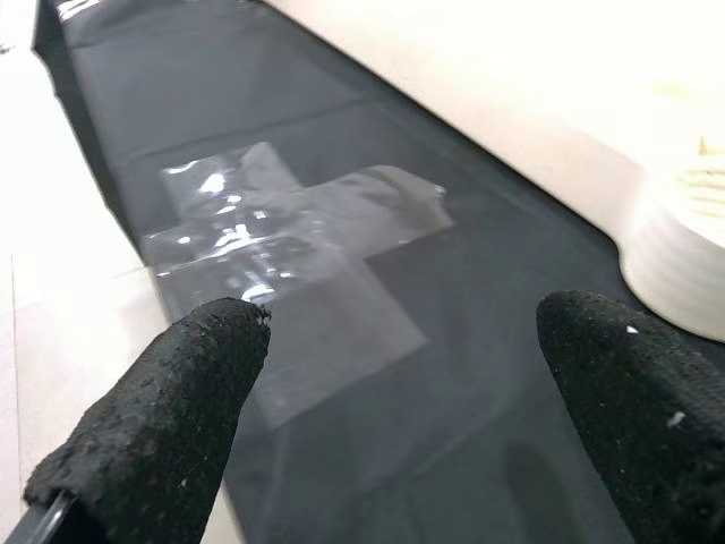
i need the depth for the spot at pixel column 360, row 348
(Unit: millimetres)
166 millimetres.
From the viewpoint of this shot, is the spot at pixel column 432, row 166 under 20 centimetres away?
No.
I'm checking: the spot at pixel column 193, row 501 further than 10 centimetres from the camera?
No.
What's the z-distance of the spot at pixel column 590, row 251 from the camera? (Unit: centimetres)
20.3 centimetres.
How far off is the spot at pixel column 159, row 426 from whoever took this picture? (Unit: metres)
0.060 metres.
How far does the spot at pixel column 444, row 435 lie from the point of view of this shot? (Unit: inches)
5.6 inches.
